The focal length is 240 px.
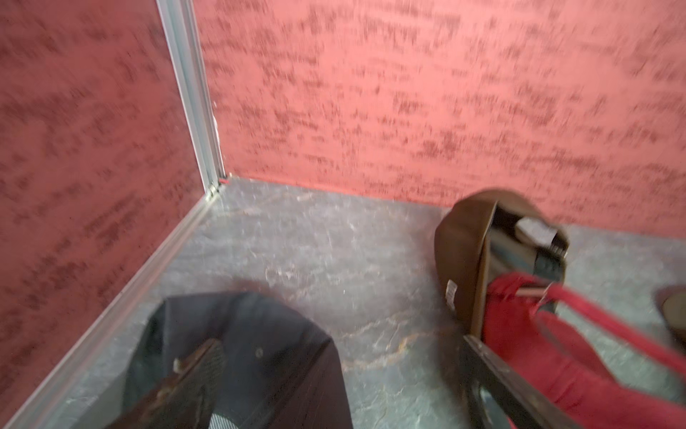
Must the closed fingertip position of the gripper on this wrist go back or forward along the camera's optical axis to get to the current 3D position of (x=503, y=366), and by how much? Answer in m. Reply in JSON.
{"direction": "back", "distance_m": 0.020}

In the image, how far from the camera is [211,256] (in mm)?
339

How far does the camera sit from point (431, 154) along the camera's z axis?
1.472ft

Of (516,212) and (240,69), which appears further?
(240,69)

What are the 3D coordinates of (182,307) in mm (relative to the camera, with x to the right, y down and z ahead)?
(-111, 62, 169)

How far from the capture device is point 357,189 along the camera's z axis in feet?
1.671

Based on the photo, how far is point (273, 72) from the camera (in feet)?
1.286

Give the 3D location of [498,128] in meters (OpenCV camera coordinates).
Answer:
(0.268, -0.134, 0.408)

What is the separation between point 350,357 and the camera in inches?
10.24

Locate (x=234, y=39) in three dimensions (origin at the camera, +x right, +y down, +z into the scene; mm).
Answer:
(-162, -249, 370)

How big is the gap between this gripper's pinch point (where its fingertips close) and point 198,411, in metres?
0.052

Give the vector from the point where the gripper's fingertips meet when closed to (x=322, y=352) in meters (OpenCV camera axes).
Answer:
(-0.015, 0.064, 0.117)

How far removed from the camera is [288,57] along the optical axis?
14.85 inches

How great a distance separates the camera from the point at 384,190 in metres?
0.505

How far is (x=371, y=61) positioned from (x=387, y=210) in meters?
0.236

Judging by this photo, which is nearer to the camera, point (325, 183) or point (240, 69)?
point (240, 69)

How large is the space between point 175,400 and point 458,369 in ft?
0.937

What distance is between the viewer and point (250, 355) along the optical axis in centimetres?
21.3

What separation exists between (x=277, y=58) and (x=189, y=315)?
1.185 feet

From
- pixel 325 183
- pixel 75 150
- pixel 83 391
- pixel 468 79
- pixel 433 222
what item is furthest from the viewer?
pixel 325 183

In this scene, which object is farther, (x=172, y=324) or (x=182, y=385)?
(x=172, y=324)

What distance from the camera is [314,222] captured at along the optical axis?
0.415 meters

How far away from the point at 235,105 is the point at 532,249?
520mm

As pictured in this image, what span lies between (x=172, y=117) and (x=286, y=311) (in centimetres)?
34.6

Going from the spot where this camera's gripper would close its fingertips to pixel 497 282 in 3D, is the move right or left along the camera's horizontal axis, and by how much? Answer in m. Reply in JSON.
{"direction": "right", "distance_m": 0.140}

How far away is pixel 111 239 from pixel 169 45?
267 millimetres

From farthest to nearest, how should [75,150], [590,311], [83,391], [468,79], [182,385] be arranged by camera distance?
[468,79] → [75,150] → [83,391] → [590,311] → [182,385]
